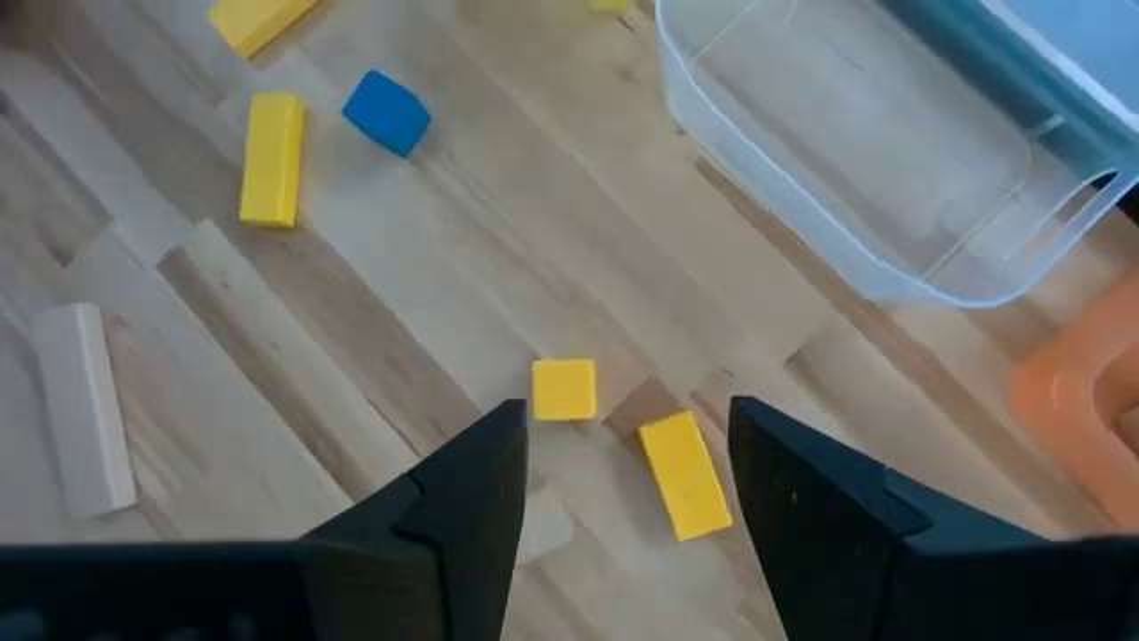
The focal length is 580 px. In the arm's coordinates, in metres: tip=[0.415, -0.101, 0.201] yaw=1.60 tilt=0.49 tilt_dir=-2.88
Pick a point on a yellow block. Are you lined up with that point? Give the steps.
Yellow block: at (670, 437)
Spot straight below the gripper: (649, 400)
Offset right in the picture: about 0.011 m
Offset up in the picture: about -0.018 m
Picture right, in the arm's axes = (cos(yaw), sin(yaw)) = (cos(1.60), sin(1.60)) = (-0.029, 1.000)
Picture up, in the arm's axes = (-sin(yaw), cos(yaw)) = (-1.000, -0.029)
Move = offset right * picture right + offset up * picture up = 0.011 * (-0.029, 1.000) + (-0.018) * (-1.000, -0.029) = (0.018, 0.012) m
Goal = tip + move = (0.415, -0.101) + (0.018, 0.012) = (0.433, -0.089) m
Length of the move = sqrt(0.018^2 + 0.012^2) = 0.022 m
Lined up (within 0.02 m)? 0.022 >= 0.02, so no
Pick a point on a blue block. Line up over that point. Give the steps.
Blue block: at (385, 109)
Spot straight below the gripper: (649, 400)
Offset right in the picture: about -0.139 m
Offset up in the picture: about 0.156 m
Picture right, in the arm's axes = (cos(yaw), sin(yaw)) = (cos(1.60), sin(1.60)) = (-0.029, 1.000)
Picture up, in the arm's axes = (-sin(yaw), cos(yaw)) = (-1.000, -0.029)
Move = offset right * picture right + offset up * picture up = -0.139 * (-0.029, 1.000) + 0.156 * (-1.000, -0.029) = (-0.152, -0.144) m
Goal = tip + move = (0.415, -0.101) + (-0.152, -0.144) = (0.263, -0.245) m
Length of the move = sqrt((-0.152)^2 + (-0.144)^2) = 0.209 m
Lined up to begin with (within 0.02 m)? 0.209 >= 0.02, so no
